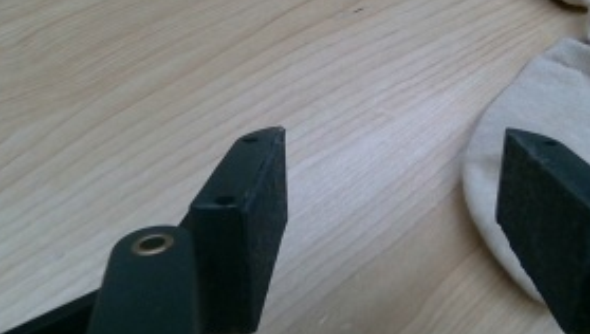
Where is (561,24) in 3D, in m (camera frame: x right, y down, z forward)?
(0.134, -0.072, 0.213)

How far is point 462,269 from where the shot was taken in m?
0.149

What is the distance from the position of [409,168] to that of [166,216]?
3.47 inches

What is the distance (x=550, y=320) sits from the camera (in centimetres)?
13.9

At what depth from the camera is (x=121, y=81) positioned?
19.6 cm

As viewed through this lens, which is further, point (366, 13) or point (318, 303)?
point (366, 13)

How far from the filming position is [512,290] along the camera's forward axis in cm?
14.5

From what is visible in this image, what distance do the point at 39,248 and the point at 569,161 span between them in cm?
15.5

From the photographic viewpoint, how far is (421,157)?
0.566 feet

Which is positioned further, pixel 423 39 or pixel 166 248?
pixel 423 39

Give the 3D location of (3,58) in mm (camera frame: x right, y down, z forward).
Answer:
(-121, -46, 203)

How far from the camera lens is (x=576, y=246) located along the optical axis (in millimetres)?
70

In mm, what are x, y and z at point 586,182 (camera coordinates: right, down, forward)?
(49, 3, 73)

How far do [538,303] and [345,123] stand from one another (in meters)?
0.093

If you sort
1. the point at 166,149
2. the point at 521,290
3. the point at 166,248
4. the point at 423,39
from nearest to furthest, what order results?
1. the point at 166,248
2. the point at 521,290
3. the point at 166,149
4. the point at 423,39

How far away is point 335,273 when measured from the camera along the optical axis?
0.493 feet

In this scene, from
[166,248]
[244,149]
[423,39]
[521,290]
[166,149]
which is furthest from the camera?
[423,39]

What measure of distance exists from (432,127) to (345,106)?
36mm

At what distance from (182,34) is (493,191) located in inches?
5.84

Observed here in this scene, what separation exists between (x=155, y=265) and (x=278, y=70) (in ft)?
0.466

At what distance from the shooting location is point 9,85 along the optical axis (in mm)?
195

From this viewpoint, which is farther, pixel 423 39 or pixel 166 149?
pixel 423 39

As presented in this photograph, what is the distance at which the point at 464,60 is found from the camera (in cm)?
20.0
